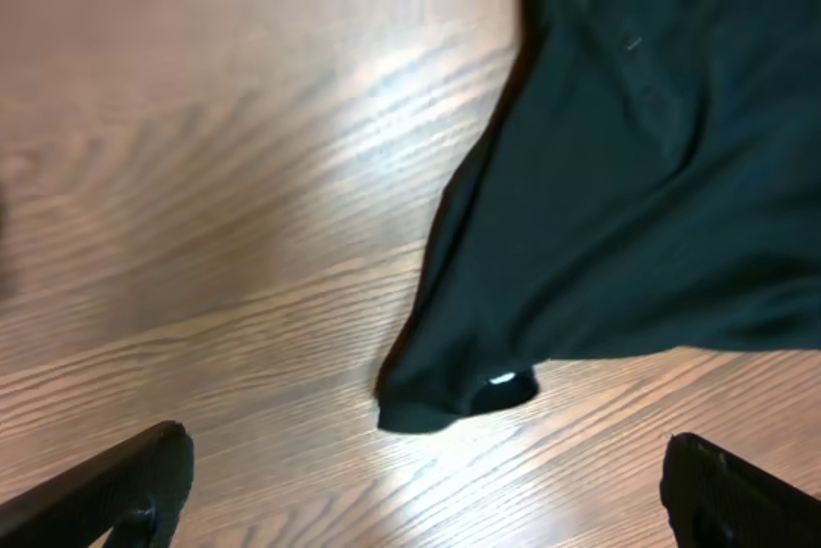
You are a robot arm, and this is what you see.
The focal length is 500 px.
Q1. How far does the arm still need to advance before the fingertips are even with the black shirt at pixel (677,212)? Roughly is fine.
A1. around 0.28 meters

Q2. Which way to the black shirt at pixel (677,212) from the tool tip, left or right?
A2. right

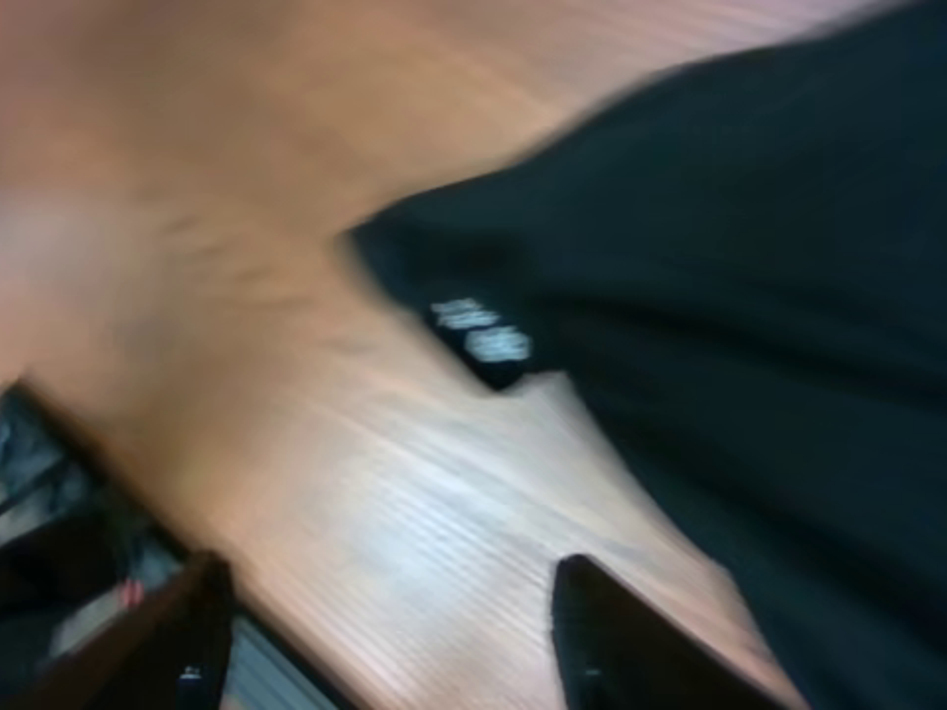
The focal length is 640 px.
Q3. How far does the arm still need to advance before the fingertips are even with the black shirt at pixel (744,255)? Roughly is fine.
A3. around 0.18 meters

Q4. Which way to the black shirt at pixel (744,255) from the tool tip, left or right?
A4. right

